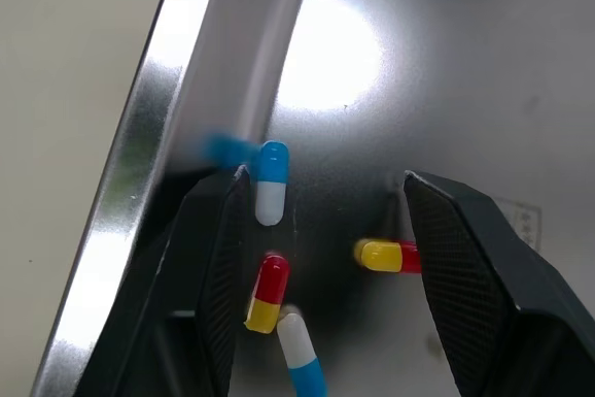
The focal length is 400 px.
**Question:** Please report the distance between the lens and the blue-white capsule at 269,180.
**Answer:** 10.1 cm

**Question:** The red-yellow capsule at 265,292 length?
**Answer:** 1.9 cm

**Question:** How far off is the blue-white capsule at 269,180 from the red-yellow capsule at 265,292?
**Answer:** 2.7 cm

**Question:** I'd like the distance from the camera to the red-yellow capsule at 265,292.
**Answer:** 9.7 cm

